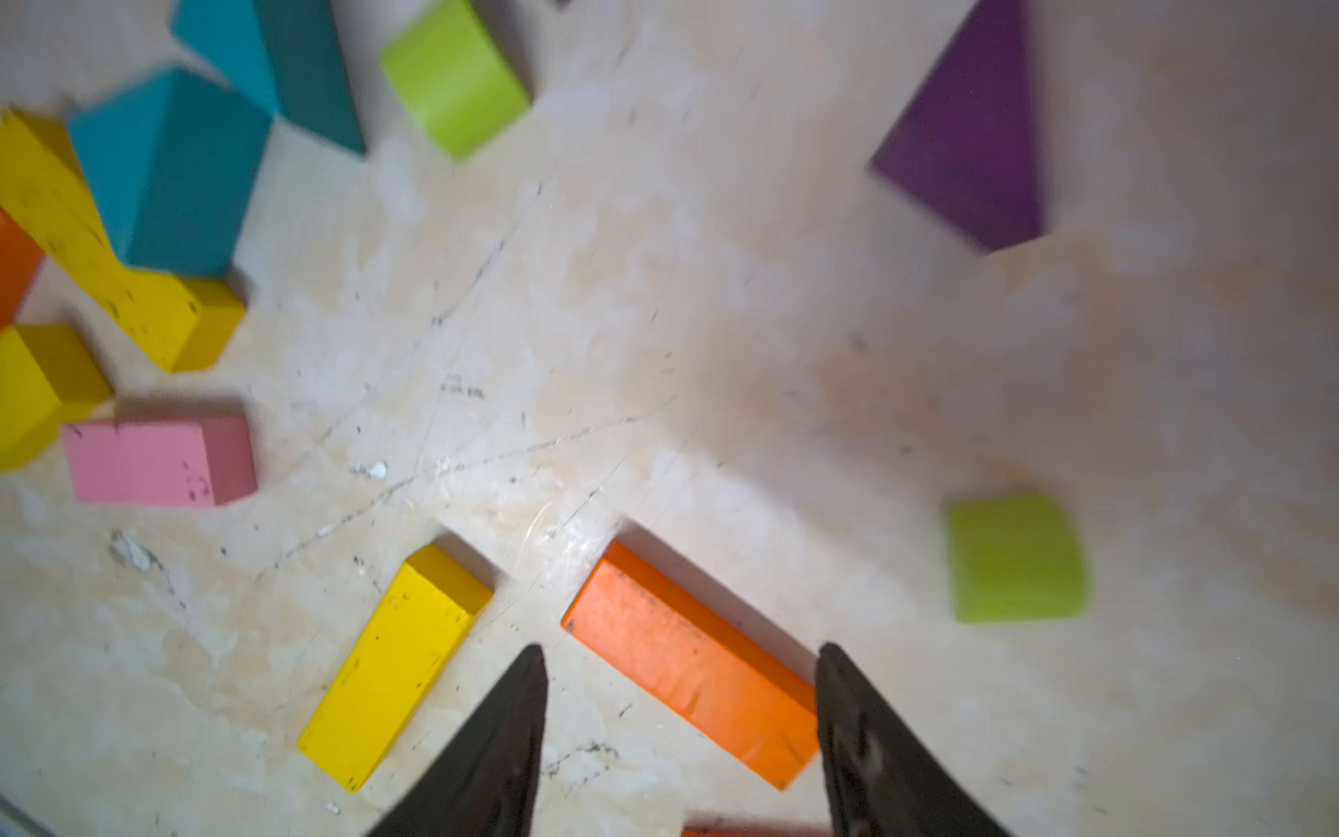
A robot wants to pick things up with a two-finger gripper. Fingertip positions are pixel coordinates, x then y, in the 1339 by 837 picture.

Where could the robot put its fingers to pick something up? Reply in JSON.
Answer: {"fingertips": [[347, 619], [457, 709]]}

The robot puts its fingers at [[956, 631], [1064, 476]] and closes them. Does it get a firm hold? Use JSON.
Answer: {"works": false, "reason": "slips"}

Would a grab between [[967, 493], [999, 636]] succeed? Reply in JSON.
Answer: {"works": true}

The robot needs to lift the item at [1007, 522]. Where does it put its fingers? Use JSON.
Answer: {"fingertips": [[981, 446], [1032, 667]]}

